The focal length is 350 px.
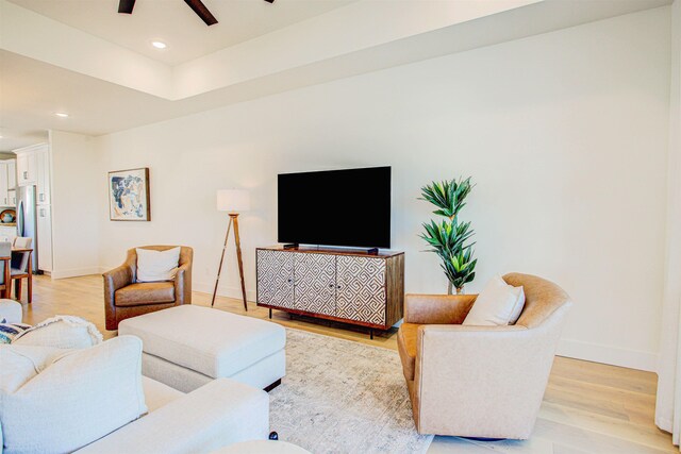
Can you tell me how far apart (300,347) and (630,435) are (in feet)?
7.58

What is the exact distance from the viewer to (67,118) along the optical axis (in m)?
5.48

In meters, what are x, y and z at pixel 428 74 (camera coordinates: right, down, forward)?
(0.86, -1.49, 3.40)

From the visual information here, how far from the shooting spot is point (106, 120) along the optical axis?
5.61m

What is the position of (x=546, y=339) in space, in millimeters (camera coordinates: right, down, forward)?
(1003, 549, 1688)

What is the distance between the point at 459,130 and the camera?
3.27 metres

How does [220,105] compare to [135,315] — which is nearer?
[135,315]

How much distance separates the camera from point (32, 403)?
0.81 metres

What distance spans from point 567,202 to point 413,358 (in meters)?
2.00

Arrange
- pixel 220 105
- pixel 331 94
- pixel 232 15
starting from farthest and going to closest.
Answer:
pixel 220 105, pixel 331 94, pixel 232 15

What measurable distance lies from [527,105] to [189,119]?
4.59m

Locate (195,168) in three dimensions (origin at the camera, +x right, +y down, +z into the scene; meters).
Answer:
(-2.21, -0.89, 5.27)

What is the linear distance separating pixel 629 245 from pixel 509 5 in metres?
2.05

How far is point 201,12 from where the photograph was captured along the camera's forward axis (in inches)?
109

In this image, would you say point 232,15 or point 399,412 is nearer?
point 399,412

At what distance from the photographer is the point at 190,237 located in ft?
17.9

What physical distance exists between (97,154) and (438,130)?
22.1 ft

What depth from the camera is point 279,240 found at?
4.09m

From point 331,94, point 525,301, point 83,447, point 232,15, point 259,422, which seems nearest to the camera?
point 83,447

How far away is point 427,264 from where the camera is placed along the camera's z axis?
3461 millimetres

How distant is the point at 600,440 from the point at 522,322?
835 mm

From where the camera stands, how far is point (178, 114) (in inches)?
207

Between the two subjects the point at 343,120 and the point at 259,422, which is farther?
the point at 343,120
